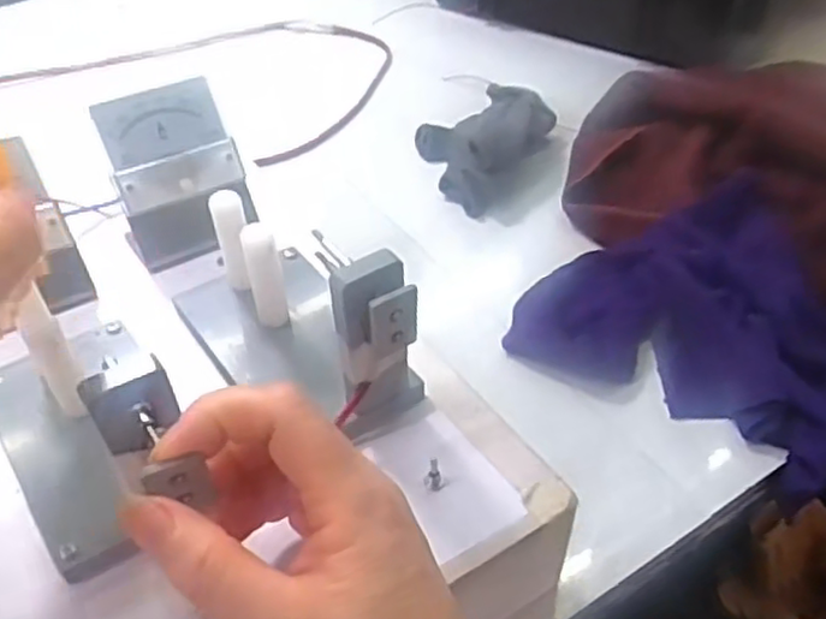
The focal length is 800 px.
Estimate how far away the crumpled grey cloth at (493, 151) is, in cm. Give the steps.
Edge pixels: (535, 92), (446, 199)
Actual size ~ 10.3 cm
Apparent size = sqrt((535 - 446)**2 + (199 - 92)**2) = 139 px
Depth = focal length * actual size / apparent size = 800 * 10.3 / 139 = 59.3 cm
